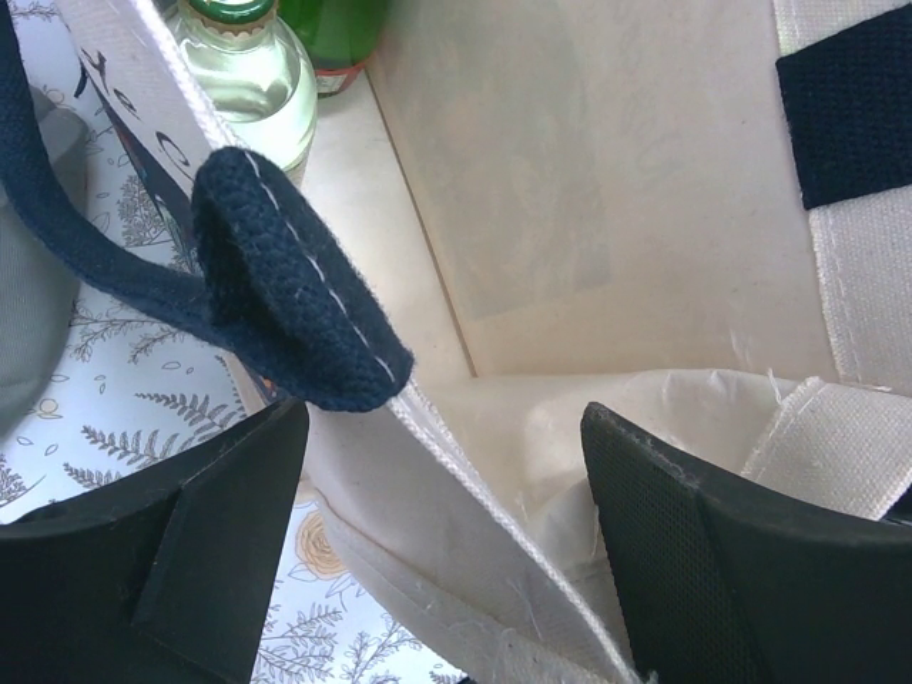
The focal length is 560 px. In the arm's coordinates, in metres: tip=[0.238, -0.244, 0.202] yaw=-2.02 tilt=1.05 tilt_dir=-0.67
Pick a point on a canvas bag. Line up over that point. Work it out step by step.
Canvas bag: at (515, 540)
Spot straight below the gripper: (327, 418)
Gap right in the picture ≈ -0.010 m (as if seen from straight overhead; perspective puts the point's pixel right of the landing spot)
Gap up in the picture ≈ -0.020 m
Picture right, in the arm's axes = (cos(yaw), sin(yaw)) = (cos(-2.02), sin(-2.02)) = (-0.434, -0.901)
Picture up, in the arm's axes = (-sin(yaw), cos(yaw)) = (0.901, -0.434)
Move = gap right × picture right + gap up × picture up = -0.010 × (-0.434, -0.901) + (-0.020) × (0.901, -0.434) = (-0.014, 0.018) m
Target = tip + move = (0.238, -0.244) + (-0.014, 0.018) = (0.224, -0.226) m
Length of the move = √((-0.014)² + 0.018²) = 0.023 m
Lined up before moving (within 0.02 m)? 0.023 ≥ 0.02, so no
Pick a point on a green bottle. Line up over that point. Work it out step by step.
Green bottle: at (337, 32)
Spot straight below the gripper: (327, 418)
Gap right in the picture ≈ -0.014 m
Gap up in the picture ≈ 0.184 m
Picture right, in the arm's axes = (cos(yaw), sin(yaw)) = (cos(-2.02), sin(-2.02)) = (-0.434, -0.901)
Picture up, in the arm's axes = (-sin(yaw), cos(yaw)) = (0.901, -0.434)
Move = gap right × picture right + gap up × picture up = -0.014 × (-0.434, -0.901) + 0.184 × (0.901, -0.434) = (0.172, -0.067) m
Target = tip + move = (0.238, -0.244) + (0.172, -0.067) = (0.410, -0.311) m
Length of the move = √(0.172² + (-0.067)²) = 0.185 m
Lined up before moving (within 0.02 m)? 0.185 ≥ 0.02, so no
